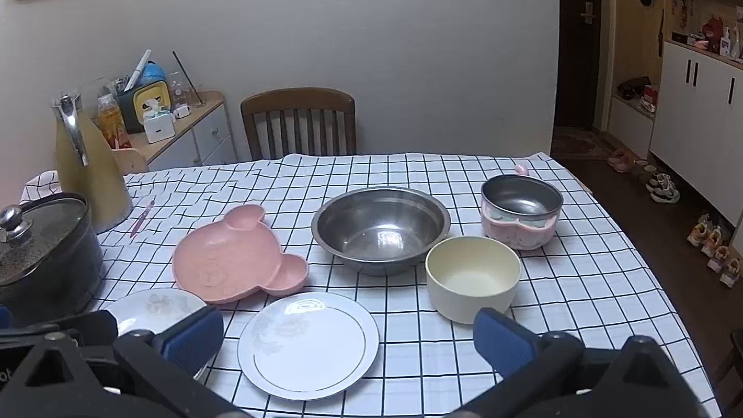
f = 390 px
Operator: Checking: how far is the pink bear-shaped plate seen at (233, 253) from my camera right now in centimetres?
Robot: 57.5 cm.
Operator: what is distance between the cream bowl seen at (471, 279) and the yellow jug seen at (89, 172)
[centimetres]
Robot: 68.6 cm.
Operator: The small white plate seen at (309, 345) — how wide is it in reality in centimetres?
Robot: 15.7 cm.
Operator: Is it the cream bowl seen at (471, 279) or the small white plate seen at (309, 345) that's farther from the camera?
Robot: The cream bowl.
